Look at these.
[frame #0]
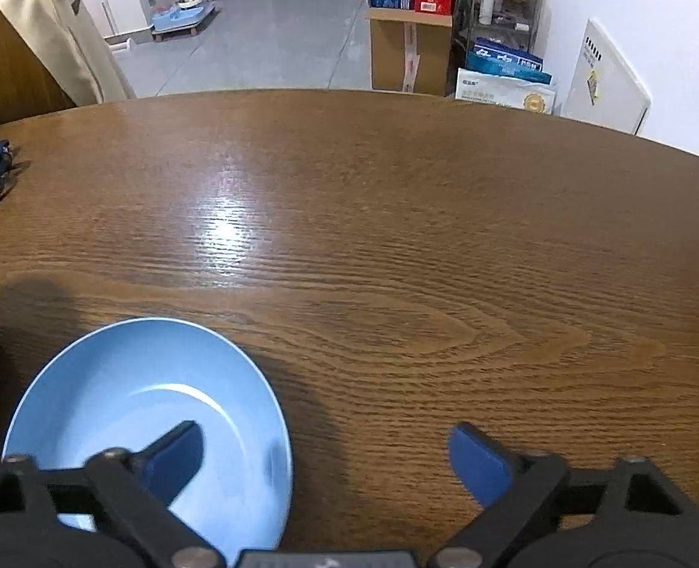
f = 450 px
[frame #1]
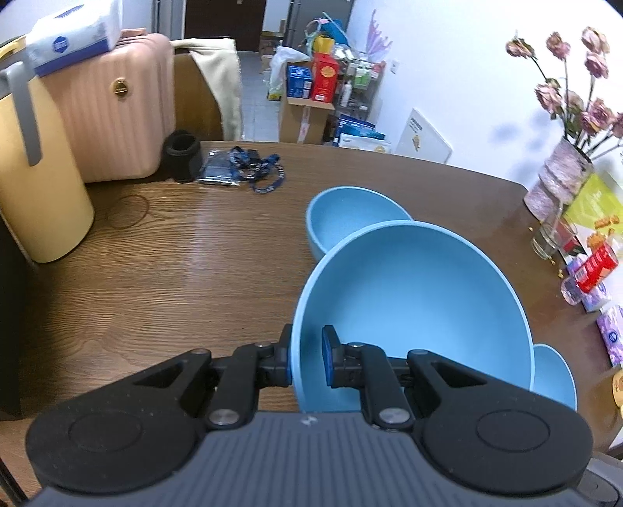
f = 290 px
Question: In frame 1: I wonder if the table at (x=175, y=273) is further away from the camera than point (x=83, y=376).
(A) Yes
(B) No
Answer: (A) Yes

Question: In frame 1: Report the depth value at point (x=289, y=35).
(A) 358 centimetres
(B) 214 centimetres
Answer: (B) 214 centimetres

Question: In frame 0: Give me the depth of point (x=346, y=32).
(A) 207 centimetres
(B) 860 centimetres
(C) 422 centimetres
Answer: (A) 207 centimetres

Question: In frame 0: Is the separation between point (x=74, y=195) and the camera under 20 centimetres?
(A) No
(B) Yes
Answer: (A) No

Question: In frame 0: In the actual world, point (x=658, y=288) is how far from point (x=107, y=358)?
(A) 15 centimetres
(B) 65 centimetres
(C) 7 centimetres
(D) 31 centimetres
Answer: (D) 31 centimetres

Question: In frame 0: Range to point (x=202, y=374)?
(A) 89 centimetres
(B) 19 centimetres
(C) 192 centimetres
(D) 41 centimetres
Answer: (B) 19 centimetres

